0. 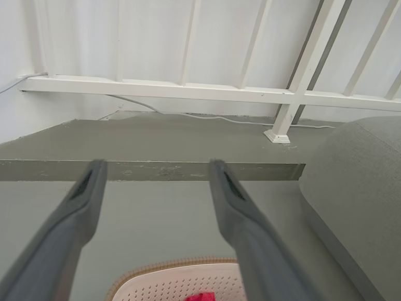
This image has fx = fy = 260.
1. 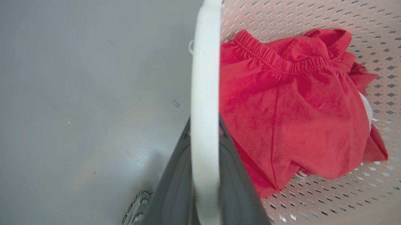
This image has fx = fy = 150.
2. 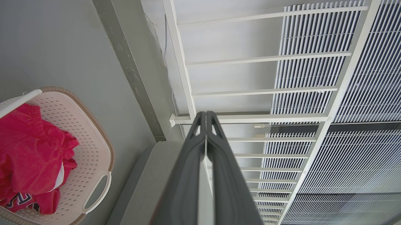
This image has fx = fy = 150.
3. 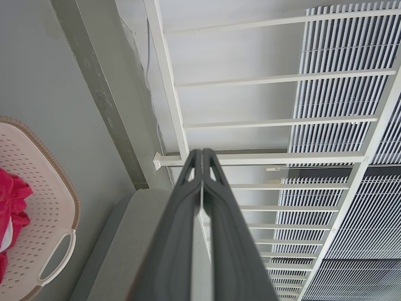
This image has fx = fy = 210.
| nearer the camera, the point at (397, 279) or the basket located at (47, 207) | the basket located at (47, 207) |
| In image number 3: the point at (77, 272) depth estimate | 595 millimeters |
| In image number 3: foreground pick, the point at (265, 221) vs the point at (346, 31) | the point at (346, 31) |
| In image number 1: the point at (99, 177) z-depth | 382 millimeters |
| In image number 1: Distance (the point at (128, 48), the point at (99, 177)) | 330 millimeters |
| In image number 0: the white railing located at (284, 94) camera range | 889 millimeters |
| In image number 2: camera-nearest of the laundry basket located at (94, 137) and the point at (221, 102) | the laundry basket located at (94, 137) |
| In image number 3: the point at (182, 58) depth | 964 millimeters |
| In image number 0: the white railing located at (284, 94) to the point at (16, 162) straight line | 840 millimeters |
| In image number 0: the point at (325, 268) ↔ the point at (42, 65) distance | 892 millimeters |
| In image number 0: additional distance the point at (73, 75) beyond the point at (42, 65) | 121 millimeters |
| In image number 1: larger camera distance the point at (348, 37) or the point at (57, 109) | the point at (57, 109) |
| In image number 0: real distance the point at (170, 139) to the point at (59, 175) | 370 millimeters |
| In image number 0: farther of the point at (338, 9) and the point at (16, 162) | the point at (338, 9) |
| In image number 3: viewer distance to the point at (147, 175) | 963 millimeters |
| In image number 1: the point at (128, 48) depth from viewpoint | 353 millimeters |
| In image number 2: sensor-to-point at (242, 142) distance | 1210 millimeters |
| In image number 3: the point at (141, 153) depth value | 908 millimeters |
